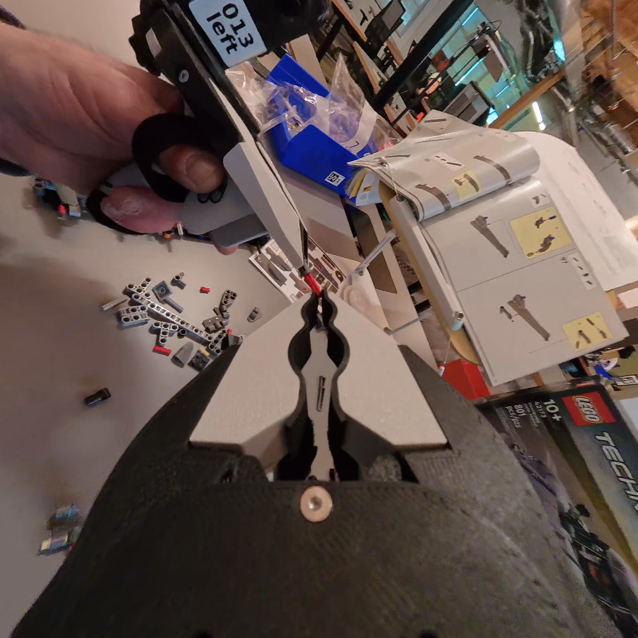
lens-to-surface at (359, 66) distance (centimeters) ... 267.0
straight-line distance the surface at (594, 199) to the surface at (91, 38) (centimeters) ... 79.8
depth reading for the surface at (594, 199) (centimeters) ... 44.2
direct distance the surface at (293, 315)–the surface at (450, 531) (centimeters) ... 8.2
